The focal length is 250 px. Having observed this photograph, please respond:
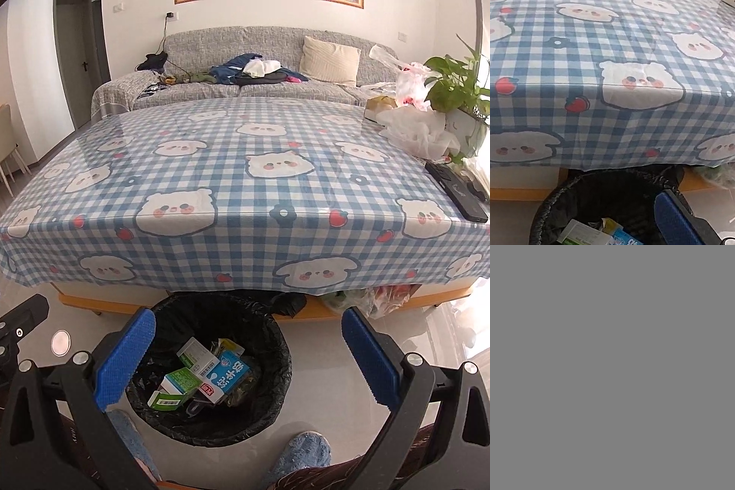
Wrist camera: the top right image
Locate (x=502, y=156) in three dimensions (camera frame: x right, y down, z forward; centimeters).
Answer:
(-15.0, 4.7, 31.3)

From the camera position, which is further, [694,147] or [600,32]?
[694,147]

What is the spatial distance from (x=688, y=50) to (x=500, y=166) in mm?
334

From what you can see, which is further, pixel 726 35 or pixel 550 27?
pixel 726 35

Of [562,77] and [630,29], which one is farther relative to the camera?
[630,29]

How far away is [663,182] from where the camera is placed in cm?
43.2

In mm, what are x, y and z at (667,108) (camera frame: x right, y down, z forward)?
(68, -17, 298)

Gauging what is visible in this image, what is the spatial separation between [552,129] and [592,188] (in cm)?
18.8

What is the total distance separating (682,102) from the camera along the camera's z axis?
29.4cm

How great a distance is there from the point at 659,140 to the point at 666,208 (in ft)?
0.81

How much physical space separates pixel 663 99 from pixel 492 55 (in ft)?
0.68

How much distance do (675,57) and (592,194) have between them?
0.28m

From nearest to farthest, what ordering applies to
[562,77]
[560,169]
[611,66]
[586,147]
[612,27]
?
[562,77], [611,66], [586,147], [612,27], [560,169]

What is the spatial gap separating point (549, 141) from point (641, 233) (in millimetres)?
332

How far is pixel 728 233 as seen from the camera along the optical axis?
0.67 metres

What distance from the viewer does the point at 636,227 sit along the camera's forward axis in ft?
1.69

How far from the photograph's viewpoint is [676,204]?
101mm

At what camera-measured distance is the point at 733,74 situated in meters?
0.35

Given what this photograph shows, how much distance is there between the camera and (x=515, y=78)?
242 mm

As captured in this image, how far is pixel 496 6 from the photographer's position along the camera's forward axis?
358 millimetres

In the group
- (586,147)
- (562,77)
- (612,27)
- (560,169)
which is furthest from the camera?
(560,169)

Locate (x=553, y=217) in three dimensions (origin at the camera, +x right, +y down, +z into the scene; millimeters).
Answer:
(-91, 155, 372)

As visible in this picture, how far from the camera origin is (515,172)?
0.41 meters
